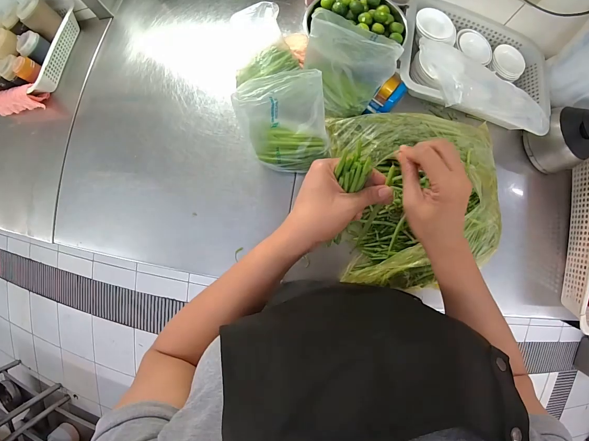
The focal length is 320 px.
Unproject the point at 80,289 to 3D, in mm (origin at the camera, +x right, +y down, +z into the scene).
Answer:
(-1296, 380, 1583)

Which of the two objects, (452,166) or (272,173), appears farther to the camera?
(272,173)

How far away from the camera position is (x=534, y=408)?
23.6 cm

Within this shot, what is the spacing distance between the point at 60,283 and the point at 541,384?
10.119ft

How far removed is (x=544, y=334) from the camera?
1.390 metres

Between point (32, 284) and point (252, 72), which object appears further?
point (32, 284)

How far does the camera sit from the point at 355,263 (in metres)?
0.554

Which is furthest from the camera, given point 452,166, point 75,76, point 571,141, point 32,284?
point 32,284

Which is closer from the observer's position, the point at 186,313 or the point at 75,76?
the point at 186,313

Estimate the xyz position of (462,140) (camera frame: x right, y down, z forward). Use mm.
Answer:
(274, -139, 470)

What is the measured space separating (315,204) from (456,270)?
17.7 centimetres

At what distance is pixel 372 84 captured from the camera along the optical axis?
17.68 inches

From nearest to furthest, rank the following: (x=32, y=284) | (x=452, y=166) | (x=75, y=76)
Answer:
(x=452, y=166), (x=75, y=76), (x=32, y=284)

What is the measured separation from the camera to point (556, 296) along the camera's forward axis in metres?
0.528

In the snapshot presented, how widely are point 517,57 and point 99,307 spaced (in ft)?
6.904

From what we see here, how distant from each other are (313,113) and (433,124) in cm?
19.6

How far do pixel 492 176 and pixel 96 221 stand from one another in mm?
781

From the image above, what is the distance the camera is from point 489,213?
0.450m

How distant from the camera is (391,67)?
412 millimetres

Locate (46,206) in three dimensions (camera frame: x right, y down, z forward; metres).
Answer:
(-0.603, -0.046, 0.609)

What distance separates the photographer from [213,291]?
1.127 ft

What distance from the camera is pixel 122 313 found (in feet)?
5.072

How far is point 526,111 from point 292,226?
46.0cm
